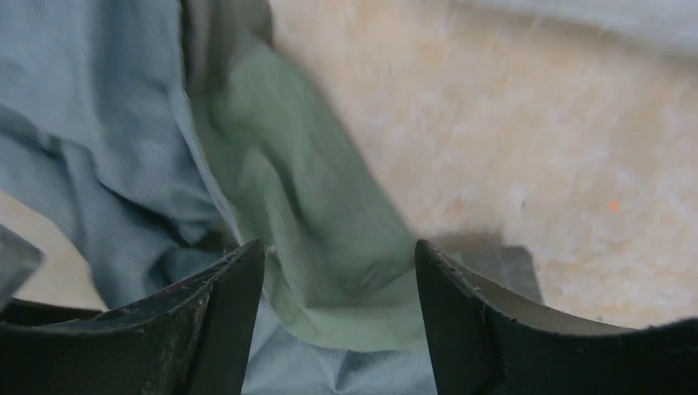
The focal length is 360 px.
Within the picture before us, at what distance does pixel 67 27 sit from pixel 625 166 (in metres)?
0.456

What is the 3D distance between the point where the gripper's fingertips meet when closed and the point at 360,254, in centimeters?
14.0

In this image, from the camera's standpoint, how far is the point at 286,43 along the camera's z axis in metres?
0.289

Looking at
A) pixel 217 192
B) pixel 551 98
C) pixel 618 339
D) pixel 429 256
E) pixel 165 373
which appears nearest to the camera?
pixel 618 339

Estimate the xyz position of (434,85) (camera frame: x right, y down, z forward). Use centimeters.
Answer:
(6.9, -9.3, 28.8)

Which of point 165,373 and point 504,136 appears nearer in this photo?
point 165,373

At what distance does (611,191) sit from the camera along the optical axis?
29.1cm

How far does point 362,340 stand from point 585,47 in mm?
284

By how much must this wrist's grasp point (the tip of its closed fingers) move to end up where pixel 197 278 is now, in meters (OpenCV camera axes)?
(-0.039, 0.002, -0.048)

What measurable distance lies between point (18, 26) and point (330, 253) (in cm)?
30.9

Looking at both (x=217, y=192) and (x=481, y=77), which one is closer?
(x=217, y=192)

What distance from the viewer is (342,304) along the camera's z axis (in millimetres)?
264

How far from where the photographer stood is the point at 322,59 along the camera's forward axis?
289 millimetres

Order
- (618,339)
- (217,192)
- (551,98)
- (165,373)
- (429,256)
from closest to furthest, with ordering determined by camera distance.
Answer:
(618,339) < (165,373) < (429,256) < (217,192) < (551,98)

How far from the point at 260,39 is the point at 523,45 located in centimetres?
21.1

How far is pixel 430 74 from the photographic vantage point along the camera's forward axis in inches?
11.32

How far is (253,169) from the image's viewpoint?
263 mm

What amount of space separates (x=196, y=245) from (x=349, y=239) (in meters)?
0.122

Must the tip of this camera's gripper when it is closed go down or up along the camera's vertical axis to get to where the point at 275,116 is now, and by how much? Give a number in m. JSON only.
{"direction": "up", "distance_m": 0.086}

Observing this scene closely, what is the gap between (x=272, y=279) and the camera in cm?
24.3

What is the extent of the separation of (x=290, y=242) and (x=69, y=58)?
0.221 m

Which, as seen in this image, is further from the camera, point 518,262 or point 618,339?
point 518,262

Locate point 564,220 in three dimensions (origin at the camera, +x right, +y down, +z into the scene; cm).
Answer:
(18.0, 1.7, 29.5)

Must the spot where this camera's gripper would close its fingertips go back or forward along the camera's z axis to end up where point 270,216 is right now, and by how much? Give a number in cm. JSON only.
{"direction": "forward", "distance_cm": 10.0}

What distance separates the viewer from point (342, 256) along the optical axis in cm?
28.4

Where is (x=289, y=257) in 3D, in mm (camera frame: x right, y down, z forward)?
(-41, 39, 242)

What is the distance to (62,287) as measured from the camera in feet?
1.033
